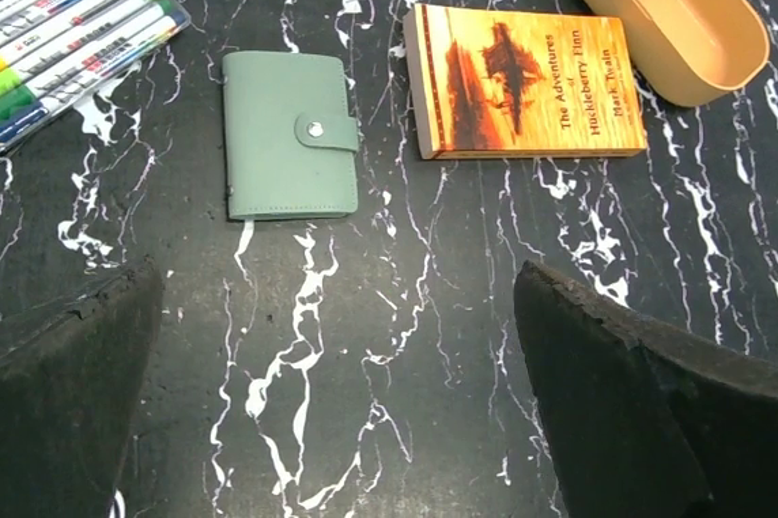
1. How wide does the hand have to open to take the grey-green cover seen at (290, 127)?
Close to 82mm.
